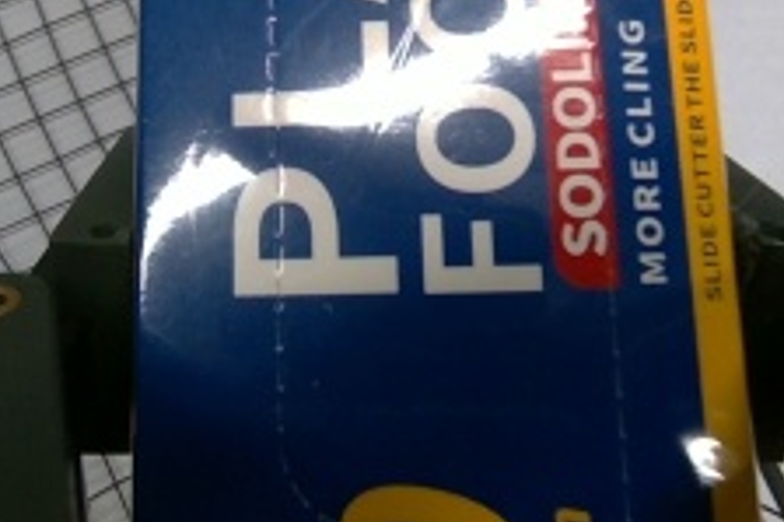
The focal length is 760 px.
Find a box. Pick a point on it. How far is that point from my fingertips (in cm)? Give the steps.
Where the fingertips would meet: at (394, 197), depth ≈ 11.2 cm
Box: at (442, 373), depth ≈ 7.0 cm
Forward = object depth − fingertip depth = 7.0 − 11.2 = -4.2 cm
Right of the fingertips ≈ 0.1 cm
Down from the fingertips ≈ 1.4 cm
Distance = √(forward² + right² + down²) = √((-4.2)² + 0.1² + 1.4²) = 4.4 cm
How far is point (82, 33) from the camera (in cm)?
24.1
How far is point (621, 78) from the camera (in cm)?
7.5
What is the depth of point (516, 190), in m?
0.074
